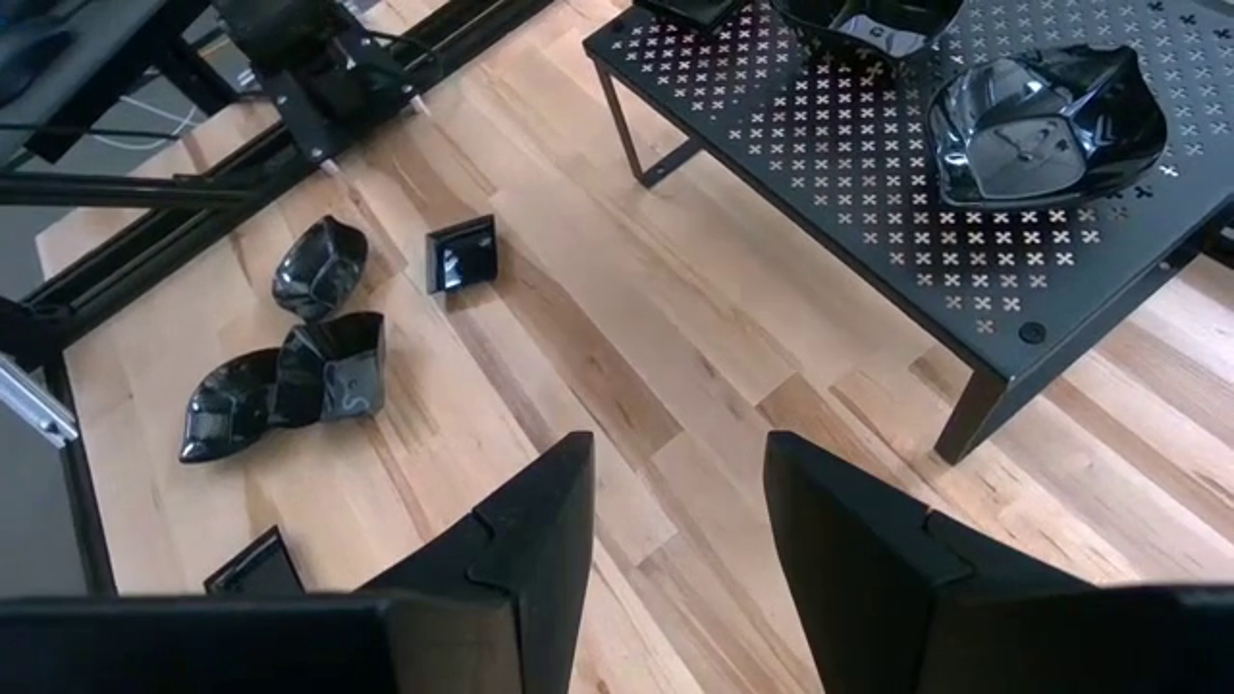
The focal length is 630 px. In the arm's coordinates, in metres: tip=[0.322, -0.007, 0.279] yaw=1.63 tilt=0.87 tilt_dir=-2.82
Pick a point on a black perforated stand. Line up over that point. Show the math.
Black perforated stand: at (1017, 282)
Going straight down, the gripper lands at: (796, 602)
Error right in the picture ≈ 0.114 m
Error up in the picture ≈ 0.114 m
Picture right, in the arm's axes = (cos(yaw), sin(yaw)) = (cos(1.63), sin(1.63)) = (-0.059, 0.998)
Picture up, in the arm's axes = (-sin(yaw), cos(yaw)) = (-0.998, -0.059)
Move = error right × picture right + error up × picture up = 0.114 × (-0.059, 0.998) + 0.114 × (-0.998, -0.059) = (-0.120, 0.107) m
New position = tip + move = (0.322, -0.007) + (-0.120, 0.107) = (0.202, 0.100) m
Length of the move = √((-0.120)² + 0.107²) = 0.161 m
Lined up before the move (within 0.02 m)? 0.161 ≥ 0.02, so no
